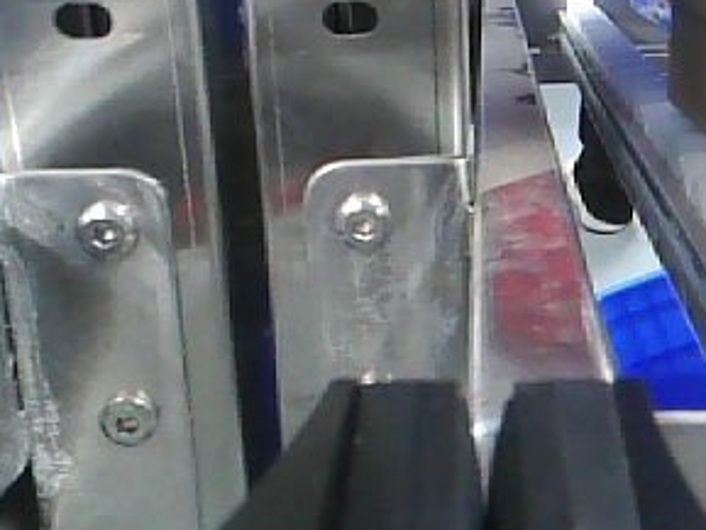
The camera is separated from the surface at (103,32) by 26.4 centimeters.
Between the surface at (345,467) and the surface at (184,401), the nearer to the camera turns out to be the surface at (345,467).
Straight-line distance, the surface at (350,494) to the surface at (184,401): 20.7 centimeters.
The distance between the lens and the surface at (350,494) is 9.4 centimeters.
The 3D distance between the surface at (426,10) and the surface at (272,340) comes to 9.0 centimeters.
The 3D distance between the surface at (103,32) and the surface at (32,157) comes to 3.4 centimeters.
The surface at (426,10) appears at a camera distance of 26.1 centimeters.
